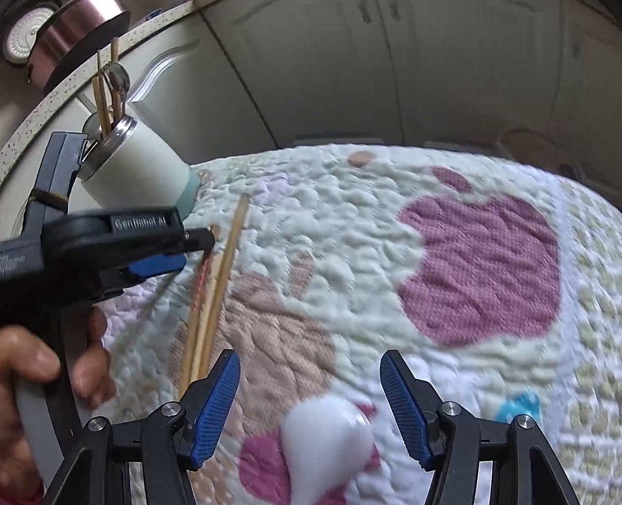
the spot at pixel 239,391 camera range: 6.2 inches.
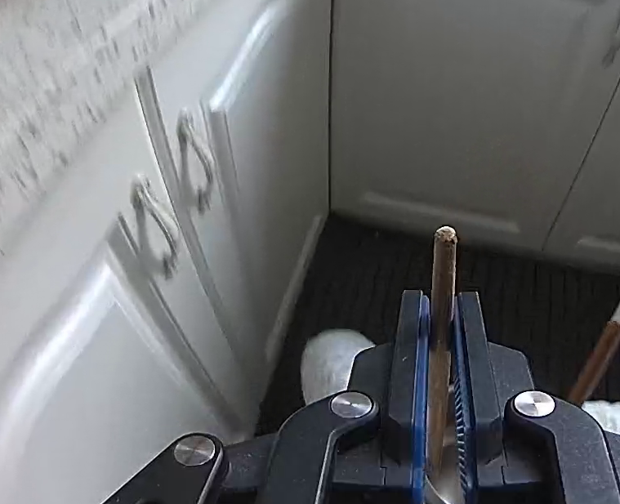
the spot at pixel 464,55 camera range: 27.0 inches.
